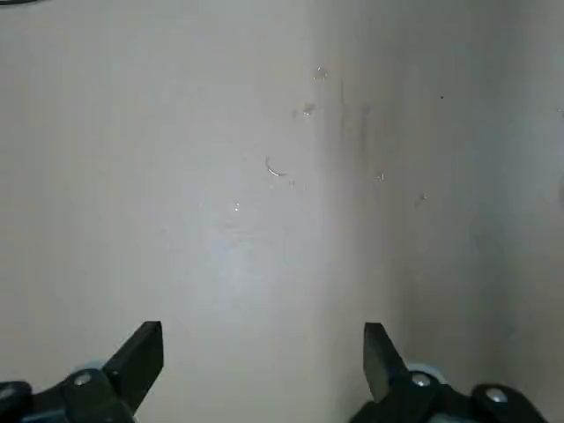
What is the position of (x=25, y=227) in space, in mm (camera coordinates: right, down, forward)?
(-434, 19, 570)

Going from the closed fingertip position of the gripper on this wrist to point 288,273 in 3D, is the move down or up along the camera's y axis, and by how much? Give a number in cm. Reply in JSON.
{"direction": "down", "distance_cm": 4.3}

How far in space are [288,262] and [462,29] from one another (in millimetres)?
419

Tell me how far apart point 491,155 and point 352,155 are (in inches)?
8.04

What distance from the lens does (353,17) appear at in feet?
1.558

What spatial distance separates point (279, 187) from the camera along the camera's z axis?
1.745ft

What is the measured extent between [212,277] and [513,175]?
19.37 inches

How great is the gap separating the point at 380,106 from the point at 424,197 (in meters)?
0.153

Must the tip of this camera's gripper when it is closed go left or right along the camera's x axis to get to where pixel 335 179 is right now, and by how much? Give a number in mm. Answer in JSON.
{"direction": "right", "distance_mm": 87}

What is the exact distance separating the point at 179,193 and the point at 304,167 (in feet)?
0.664

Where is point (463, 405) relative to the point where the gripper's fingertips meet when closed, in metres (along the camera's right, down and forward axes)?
(0.058, 0.002, -0.063)

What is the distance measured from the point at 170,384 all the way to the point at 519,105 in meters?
0.729

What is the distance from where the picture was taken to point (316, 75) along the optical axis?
49.3 cm

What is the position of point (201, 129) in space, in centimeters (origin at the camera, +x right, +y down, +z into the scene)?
(-12.5, -13.3, 52.1)

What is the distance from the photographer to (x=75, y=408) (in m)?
0.084

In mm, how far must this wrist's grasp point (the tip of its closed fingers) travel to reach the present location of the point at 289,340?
460

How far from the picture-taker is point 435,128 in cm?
49.8

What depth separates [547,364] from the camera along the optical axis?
1.845 ft

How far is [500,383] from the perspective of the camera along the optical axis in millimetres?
573

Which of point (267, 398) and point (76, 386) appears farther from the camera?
point (267, 398)

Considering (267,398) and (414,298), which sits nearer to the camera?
(414,298)

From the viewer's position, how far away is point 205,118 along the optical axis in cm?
51.7

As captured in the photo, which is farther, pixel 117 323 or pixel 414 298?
pixel 117 323

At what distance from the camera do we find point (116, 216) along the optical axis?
1.832 feet

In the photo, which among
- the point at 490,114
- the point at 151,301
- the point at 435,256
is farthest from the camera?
the point at 151,301

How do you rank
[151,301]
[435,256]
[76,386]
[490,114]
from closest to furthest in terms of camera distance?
[76,386] → [490,114] → [435,256] → [151,301]

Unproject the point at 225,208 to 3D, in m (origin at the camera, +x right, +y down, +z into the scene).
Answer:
(-0.093, -0.013, 0.545)
